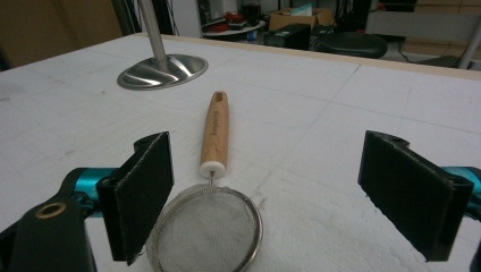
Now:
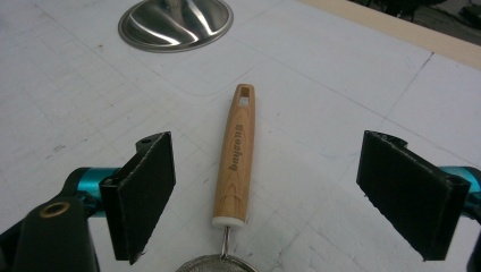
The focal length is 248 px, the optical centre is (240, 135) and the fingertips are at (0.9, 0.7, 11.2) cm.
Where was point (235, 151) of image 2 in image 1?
[214, 124]
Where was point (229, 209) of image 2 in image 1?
[212, 156]
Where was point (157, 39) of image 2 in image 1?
[147, 82]
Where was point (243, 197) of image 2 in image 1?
[222, 150]
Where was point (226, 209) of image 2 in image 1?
[209, 156]
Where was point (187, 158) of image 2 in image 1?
[178, 143]
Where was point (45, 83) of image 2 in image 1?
[58, 118]
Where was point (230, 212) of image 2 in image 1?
[213, 158]
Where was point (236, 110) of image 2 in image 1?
[213, 104]
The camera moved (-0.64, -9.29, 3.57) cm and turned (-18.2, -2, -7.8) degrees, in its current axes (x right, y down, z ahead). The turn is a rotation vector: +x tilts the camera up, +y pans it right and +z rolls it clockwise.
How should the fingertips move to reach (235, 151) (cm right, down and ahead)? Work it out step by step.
Match in image 1: (214, 124)
Lens distortion: small
With the camera's turn undone = (214, 124) rotated by (18.2, 2, 7.8) degrees = (229, 38)
Shift in y = 38 - 151 = -113 px
Pixels from centre = 38 - 135 = -97 px
Depth = (focal length · move down - pixels from centre · move ahead) / shift = (248 · (-9.29) - (-97) · 3.57) / (-113) = (-2303.92 - (-346.29)) / (-113) = -1957.63 / (-113) = 17.3 cm
Right of the camera = (x - centre x) · depth / focal length = (235 - 240) · 17.3 / 248 = -0.3 cm
Down from the camera = (y - centre y) · depth / focal length = (151 - 135) · 17.3 / 248 = 1.1 cm
Offset = (right, down, depth) - fingertips = (-0.3, 1.1, 17.3) - (0.9, 0.7, 11.2) = (-1.2, 0.4, 6.1) cm
Between the fingers? no
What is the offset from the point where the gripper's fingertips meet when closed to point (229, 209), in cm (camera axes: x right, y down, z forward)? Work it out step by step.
Match in image 1: (212, 156)
Lens distortion: small
With the camera's turn undone = (212, 156) rotated by (18.2, 2, 7.8) degrees = (223, 73)
Shift in y = 73 - 209 = -136 px
Pixels from centre = 73 - 135 = -62 px
Depth = (focal length · move down - pixels from centre · move ahead) / shift = (248 · (-9.29) - (-62) · 3.57) / (-136) = (-2303.92 - (-221.34)) / (-136) = -2082.58 / (-136) = 15.3 cm
Right of the camera = (x - centre x) · depth / focal length = (229 - 240) · 15.3 / 248 = -0.7 cm
Down from the camera = (y - centre y) · depth / focal length = (209 - 135) · 15.3 / 248 = 4.6 cm
Offset = (right, down, depth) - fingertips = (-0.7, 4.6, 15.3) - (0.9, 0.7, 11.2) = (-1.6, 3.9, 4.1) cm
Between the fingers? no
